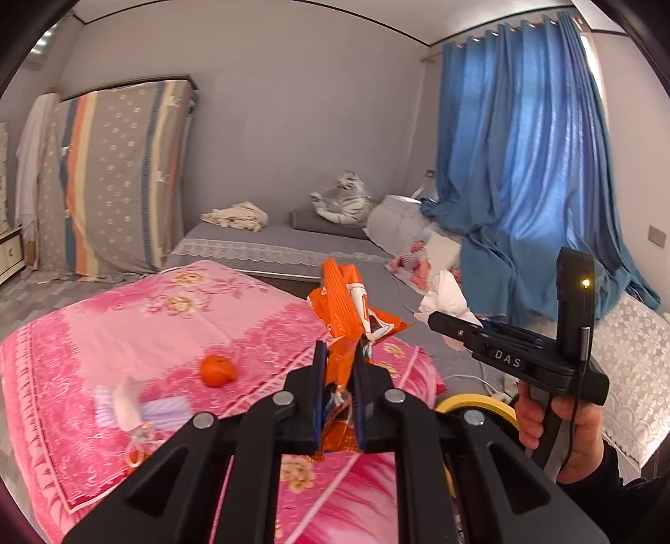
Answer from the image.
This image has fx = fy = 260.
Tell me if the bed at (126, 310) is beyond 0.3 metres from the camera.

yep

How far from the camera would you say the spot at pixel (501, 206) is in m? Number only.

1.20

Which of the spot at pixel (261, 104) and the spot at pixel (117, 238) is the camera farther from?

spot at pixel (261, 104)

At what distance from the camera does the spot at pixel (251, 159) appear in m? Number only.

2.07

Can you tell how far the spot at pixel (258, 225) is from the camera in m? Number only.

1.86

